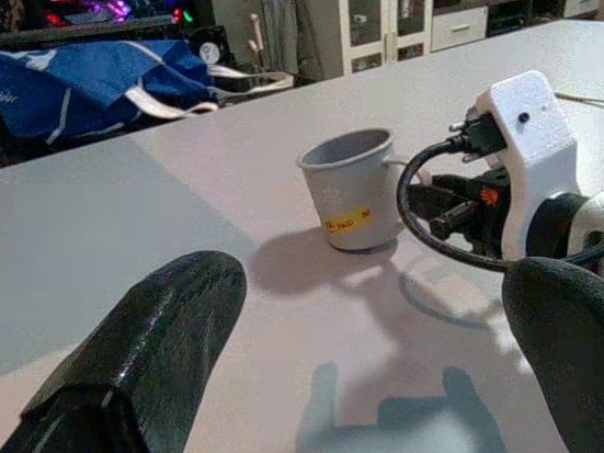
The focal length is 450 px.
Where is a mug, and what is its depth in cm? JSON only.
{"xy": [350, 171], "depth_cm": 32.9}
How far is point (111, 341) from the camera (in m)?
0.063
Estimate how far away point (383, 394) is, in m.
0.250
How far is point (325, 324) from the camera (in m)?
0.302
